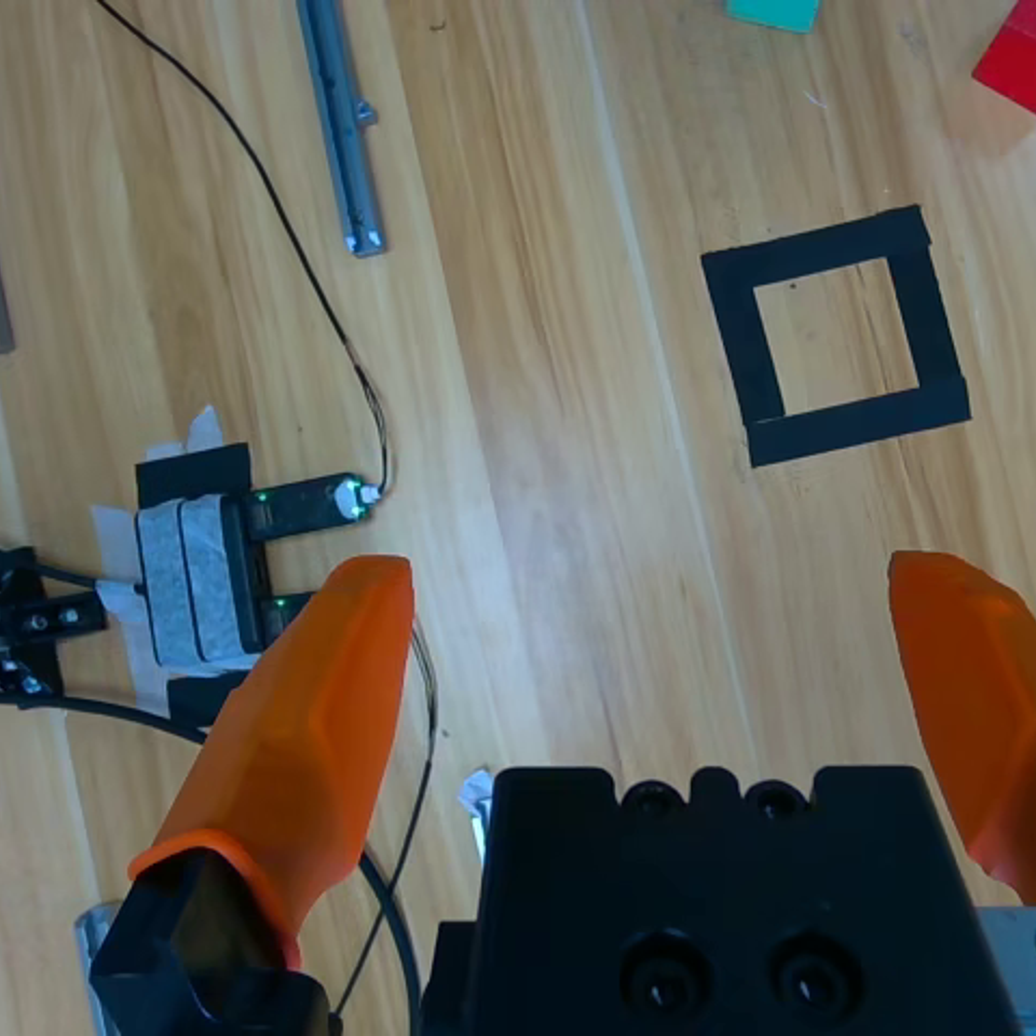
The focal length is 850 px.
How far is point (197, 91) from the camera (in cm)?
40.3
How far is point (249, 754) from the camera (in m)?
0.094
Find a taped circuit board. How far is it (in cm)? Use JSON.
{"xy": [208, 570], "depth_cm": 37.6}
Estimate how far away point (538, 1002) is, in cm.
6.3
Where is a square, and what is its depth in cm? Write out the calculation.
Location: (812, 244)
Endpoints: (729, 363), (943, 312)
Apparent span = sqrt((943 - 729)^2 + (363 - 312)^2) = 220 px
Physical span ≈ 10.1 cm
Depth = focal length * physical span / apparent span = 850 * 10.1 / 220 = 39.0 cm
